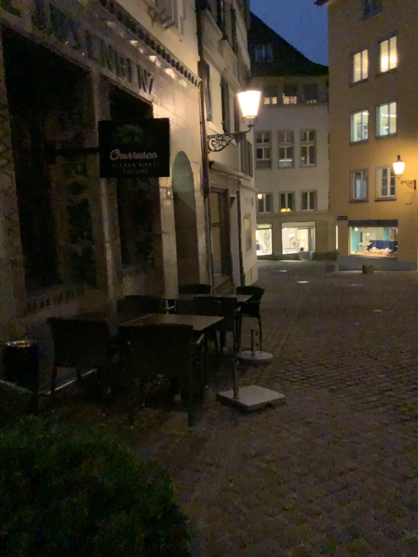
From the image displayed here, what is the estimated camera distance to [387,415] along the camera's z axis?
344cm

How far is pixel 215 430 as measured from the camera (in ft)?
10.9

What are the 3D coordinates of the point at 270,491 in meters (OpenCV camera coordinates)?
(0.33, 1.17, 2.45)

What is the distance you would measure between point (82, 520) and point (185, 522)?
55cm

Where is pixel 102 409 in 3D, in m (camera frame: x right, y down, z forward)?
(-0.87, 1.12, 3.77)

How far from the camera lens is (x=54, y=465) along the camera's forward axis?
1.05m

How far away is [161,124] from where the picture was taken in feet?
16.2

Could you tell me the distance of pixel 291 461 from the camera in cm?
280

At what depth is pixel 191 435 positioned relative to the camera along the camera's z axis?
3.27 m

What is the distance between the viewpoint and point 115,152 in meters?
4.86

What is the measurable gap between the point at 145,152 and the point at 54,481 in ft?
13.9

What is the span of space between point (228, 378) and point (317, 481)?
2.18 m

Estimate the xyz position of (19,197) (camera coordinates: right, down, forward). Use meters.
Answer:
(-1.56, -0.62, 3.80)

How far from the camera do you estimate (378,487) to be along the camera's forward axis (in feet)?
8.00

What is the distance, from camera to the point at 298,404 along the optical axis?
379 centimetres

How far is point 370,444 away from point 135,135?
3668 mm

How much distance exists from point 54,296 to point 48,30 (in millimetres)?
2538
